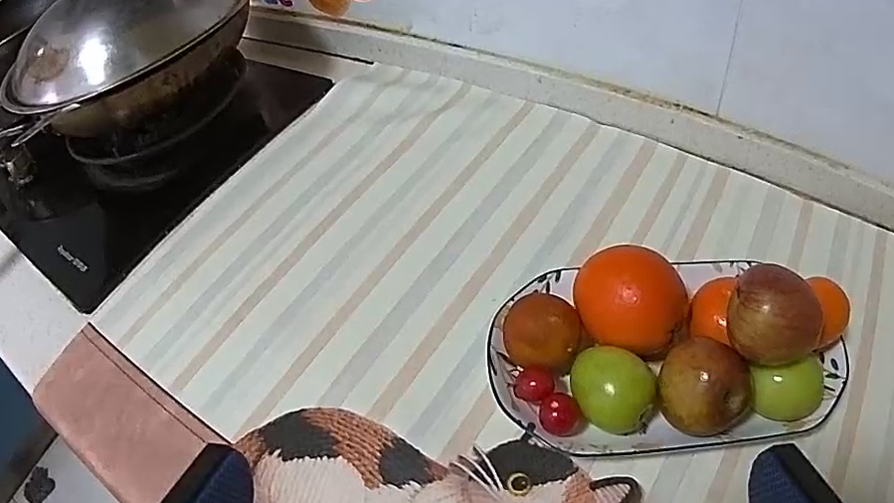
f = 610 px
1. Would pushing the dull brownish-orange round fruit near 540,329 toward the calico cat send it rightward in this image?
No
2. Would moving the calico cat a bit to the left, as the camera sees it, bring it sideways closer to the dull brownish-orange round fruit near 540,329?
No
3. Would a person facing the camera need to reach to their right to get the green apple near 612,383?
No
